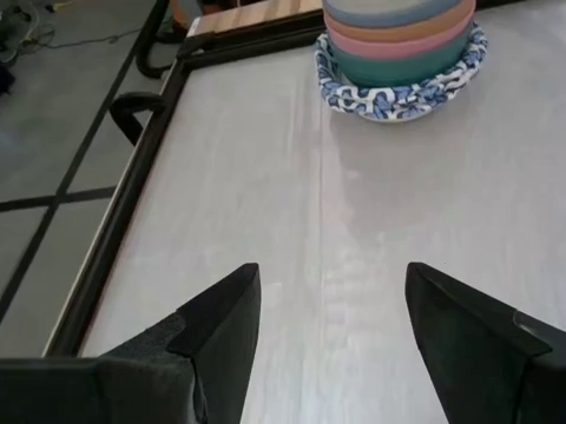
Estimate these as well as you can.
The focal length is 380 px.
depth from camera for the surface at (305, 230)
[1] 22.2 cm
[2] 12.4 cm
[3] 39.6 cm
[3] 39.6 cm
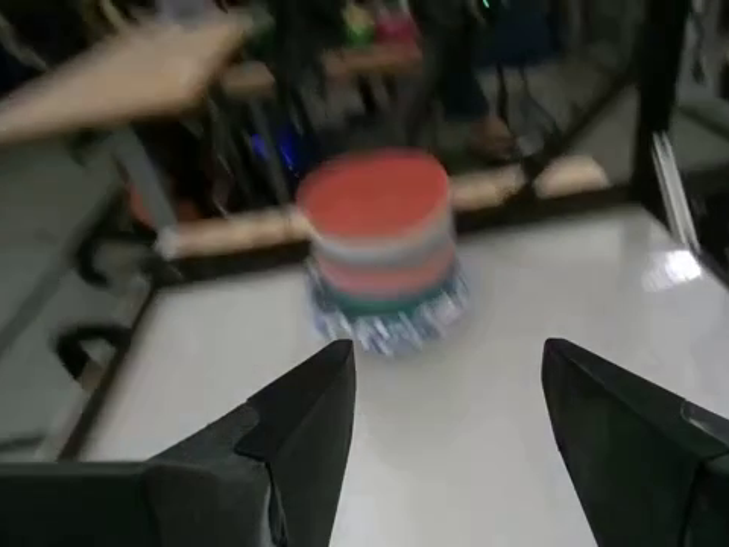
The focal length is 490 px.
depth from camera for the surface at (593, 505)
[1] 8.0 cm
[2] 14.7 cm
[1] 8.0 cm
